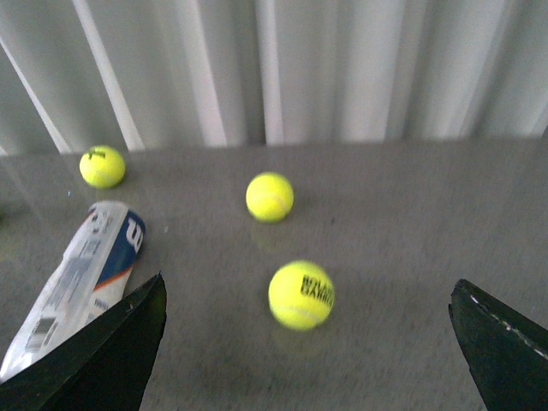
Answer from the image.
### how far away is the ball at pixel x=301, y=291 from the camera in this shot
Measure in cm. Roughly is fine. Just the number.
33

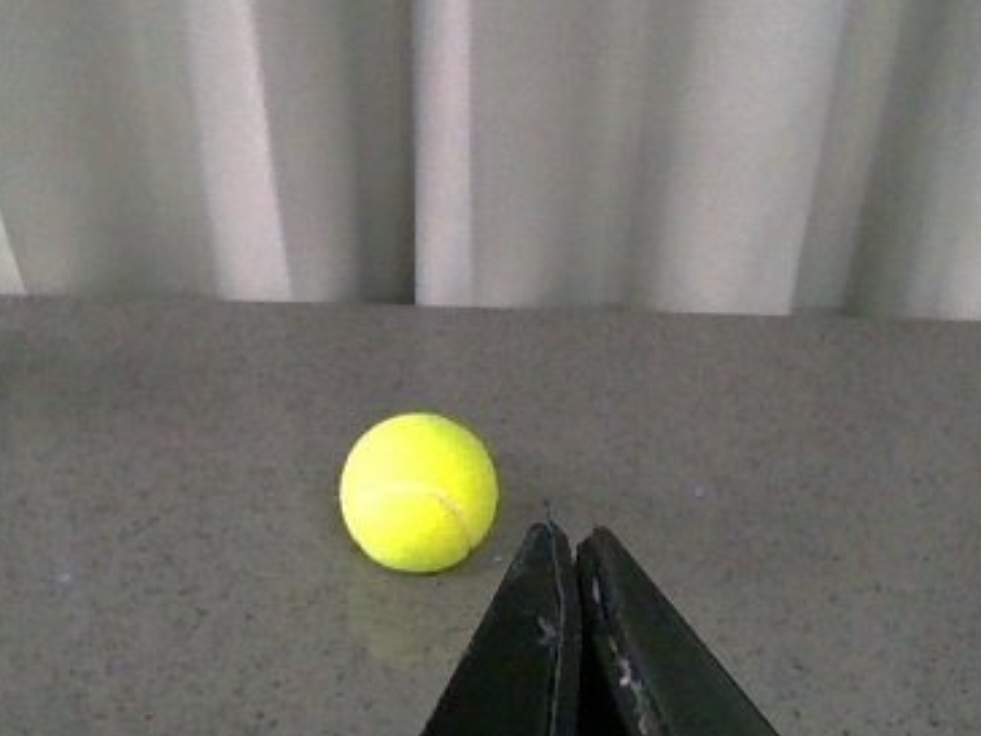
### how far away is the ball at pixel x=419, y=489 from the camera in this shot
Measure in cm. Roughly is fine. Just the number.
44

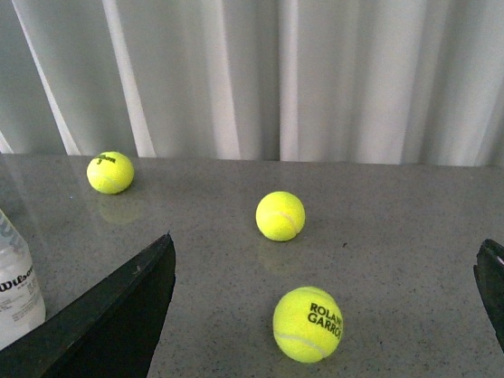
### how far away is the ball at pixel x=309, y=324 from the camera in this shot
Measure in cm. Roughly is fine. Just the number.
33

